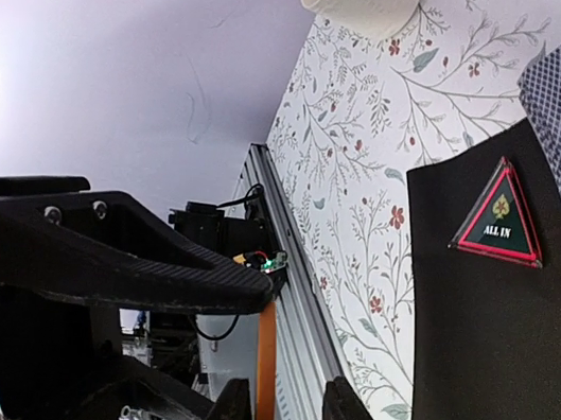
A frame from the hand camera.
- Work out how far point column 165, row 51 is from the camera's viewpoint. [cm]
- 54.0 cm.
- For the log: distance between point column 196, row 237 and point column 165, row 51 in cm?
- 31.5 cm.
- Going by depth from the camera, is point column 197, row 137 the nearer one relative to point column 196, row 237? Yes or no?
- No.
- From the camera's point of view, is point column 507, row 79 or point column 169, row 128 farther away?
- Point column 169, row 128.
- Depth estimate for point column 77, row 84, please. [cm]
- 53.5 cm.
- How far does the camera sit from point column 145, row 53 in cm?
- 53.3 cm.
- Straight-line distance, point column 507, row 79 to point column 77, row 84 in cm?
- 61.9 cm.
